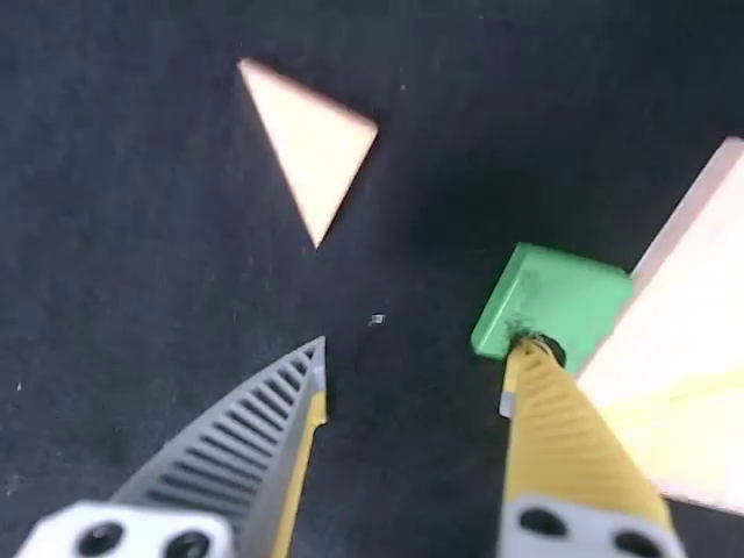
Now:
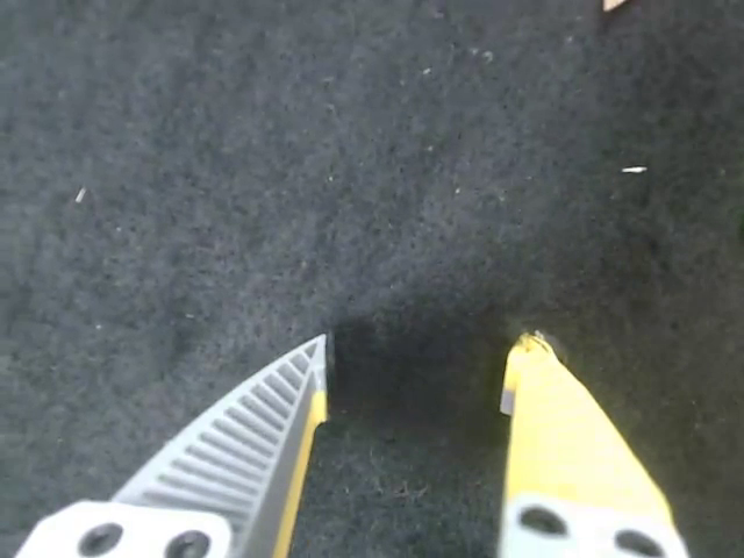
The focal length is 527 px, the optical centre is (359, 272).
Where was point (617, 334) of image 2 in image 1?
[408, 425]
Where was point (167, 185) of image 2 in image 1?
[70, 387]
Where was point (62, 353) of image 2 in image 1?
[48, 476]
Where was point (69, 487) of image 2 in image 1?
hidden
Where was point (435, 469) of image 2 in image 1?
[311, 505]
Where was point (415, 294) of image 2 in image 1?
hidden
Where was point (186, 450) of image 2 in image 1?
on the gripper
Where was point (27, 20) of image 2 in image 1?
out of view
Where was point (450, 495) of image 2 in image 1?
[326, 516]
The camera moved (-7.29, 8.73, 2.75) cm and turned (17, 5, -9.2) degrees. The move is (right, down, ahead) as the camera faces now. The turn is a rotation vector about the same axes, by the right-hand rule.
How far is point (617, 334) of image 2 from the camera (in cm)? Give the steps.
Match in image 1: (408, 425)
Lens distortion: small
Corrected for the turn = (408, 425) rotated by (-17, -5, 9.2) degrees = (323, 619)
Parallax in x = 323 - 617 = -294 px
Pixels from centre = 323 - 359 = -36 px
Depth = (focal length * move right - pixels from centre * move ahead) / parallax = (527 * (-7.29) - (-36) * 2.75) / (-294) = (-3841.83 - (-99)) / (-294) = -3742.83 / (-294) = 12.7 cm
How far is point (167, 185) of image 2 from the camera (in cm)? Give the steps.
Match in image 1: (70, 387)
Lens distortion: small
Corrected for the turn = (70, 387) rotated by (-17, -5, 9.2) degrees = (-61, 517)
Parallax in y = 517 - 185 = 332 px
Pixels from centre = 517 - 272 = 245 px
Depth = (focal length * move down - pixels from centre * move ahead) / parallax = (527 * 8.73 - 245 * 2.75) / 332 = (4600.71 - 673.75) / 332 = 3926.96 / 332 = 11.8 cm
